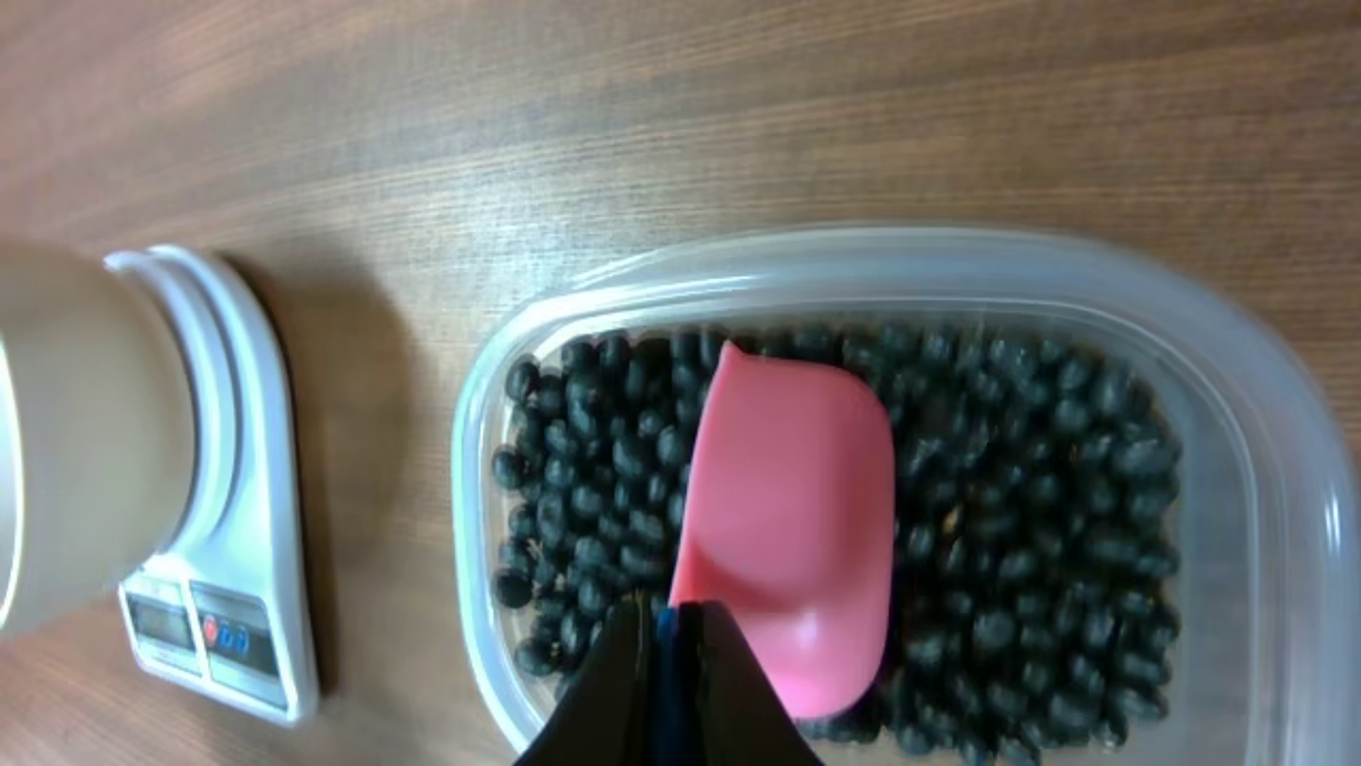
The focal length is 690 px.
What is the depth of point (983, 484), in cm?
14.2
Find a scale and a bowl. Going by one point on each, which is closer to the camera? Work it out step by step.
Scale: at (215, 594), depth ≈ 32.0 cm
Bowl: at (1264, 698), depth ≈ 15.1 cm
Compare the depths: 15.1 < 32.0
Closer: bowl
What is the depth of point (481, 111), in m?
0.25
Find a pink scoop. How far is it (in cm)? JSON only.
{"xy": [787, 535], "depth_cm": 12.0}
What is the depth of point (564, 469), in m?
0.15
